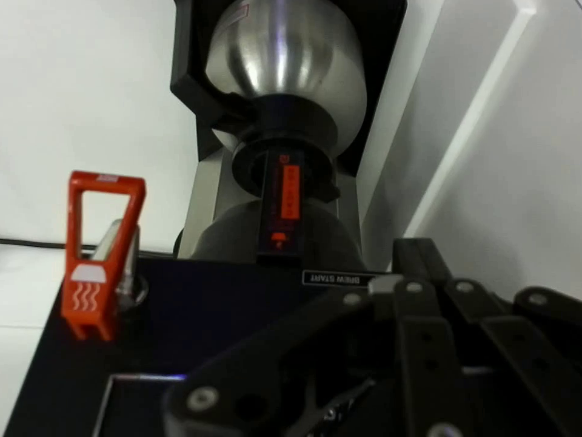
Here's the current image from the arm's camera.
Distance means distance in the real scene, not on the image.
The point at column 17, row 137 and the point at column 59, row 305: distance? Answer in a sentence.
Measured point to point, the point at column 17, row 137 and the point at column 59, row 305 are 52 centimetres apart.
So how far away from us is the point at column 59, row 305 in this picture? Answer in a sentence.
Seen from the camera, the point at column 59, row 305 lies at a depth of 21 centimetres.
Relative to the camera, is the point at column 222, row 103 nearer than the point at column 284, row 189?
no
